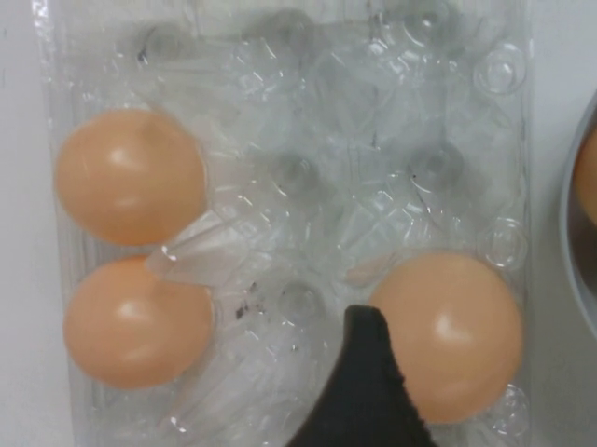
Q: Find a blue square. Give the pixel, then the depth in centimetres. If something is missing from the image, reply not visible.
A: not visible
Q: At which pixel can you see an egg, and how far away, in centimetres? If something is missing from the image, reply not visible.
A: 446,334, 15.1 centimeters
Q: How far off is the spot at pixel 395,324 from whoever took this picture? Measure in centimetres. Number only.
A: 15.5
